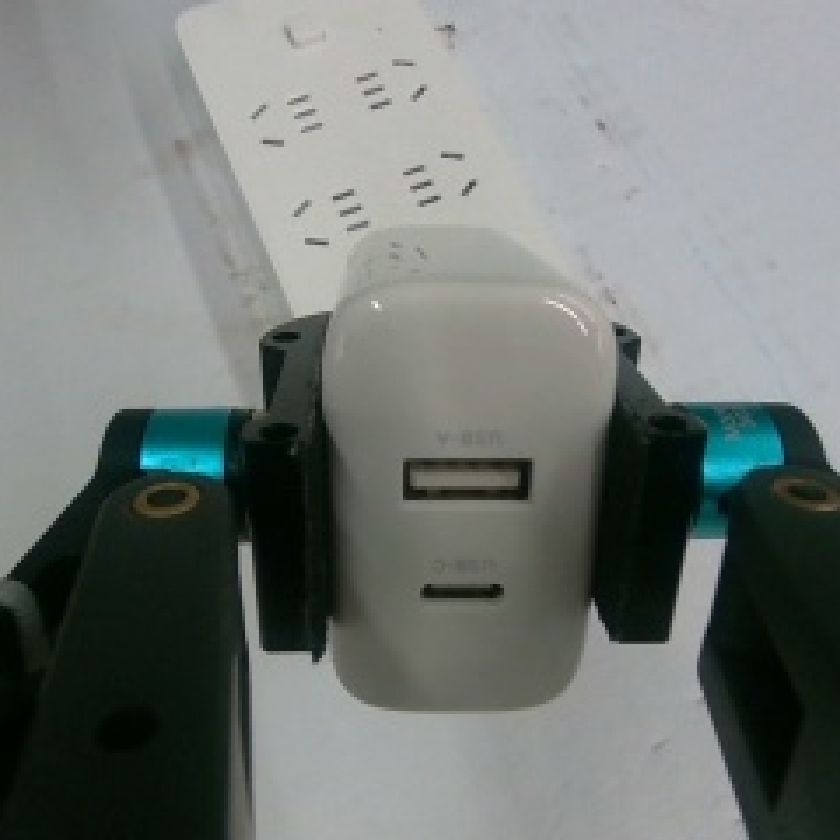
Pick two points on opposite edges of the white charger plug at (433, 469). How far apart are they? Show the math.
Actual size: about 3.0 cm
Endpoints: (330, 469), (600, 469)
Apparent size = 600 - 330 = 270 px
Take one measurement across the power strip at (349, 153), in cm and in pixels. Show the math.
Actual size: about 8.5 cm
Endpoints: (247, 197), (473, 102)
Apparent size = sqrt((473 - 247)^2 + (197 - 102)^2) = 245 px
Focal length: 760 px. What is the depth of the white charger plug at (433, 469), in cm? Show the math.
Depth = focal length * actual size / apparent size = 760 * 3.0 / 270 = 8.4 cm
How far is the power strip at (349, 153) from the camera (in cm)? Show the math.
Depth = focal length * actual size / apparent size = 760 * 8.5 / 245 = 26.4 cm
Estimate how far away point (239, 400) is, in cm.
25.8
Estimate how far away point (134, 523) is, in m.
0.069
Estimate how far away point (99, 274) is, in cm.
27.4
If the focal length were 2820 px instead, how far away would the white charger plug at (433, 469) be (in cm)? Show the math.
Depth = focal length * actual size / apparent size = 2820 * 3.0 / 270 = 31.3 cm
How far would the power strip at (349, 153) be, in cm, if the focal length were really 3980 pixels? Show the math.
Depth = focal length * actual size / apparent size = 3980 * 8.5 / 245 = 138.1 cm
